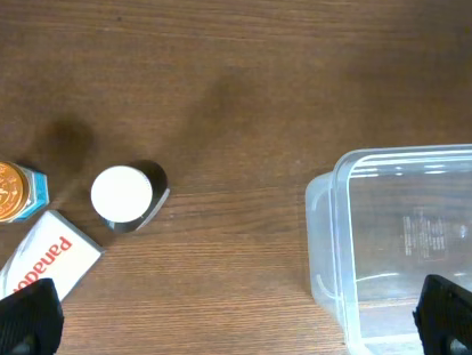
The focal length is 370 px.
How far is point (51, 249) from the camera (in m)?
0.26
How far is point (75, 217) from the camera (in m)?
0.29
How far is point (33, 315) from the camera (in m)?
0.08
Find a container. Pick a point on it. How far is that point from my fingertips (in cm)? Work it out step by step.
Where the fingertips would meet: pixel (239, 297), depth ≈ 9.5 cm
Container: pixel (5, 190), depth ≈ 23.9 cm
Ahead = object depth − fingertip depth = 23.9 − 9.5 = 14.4 cm
Right of the fingertips ≈ -15.4 cm
Down from the fingertips ≈ -1.8 cm
Total distance = √(ahead² + right² + down²) = √(14.4² + (-15.4)² + (-1.8)²) = 21.2 cm
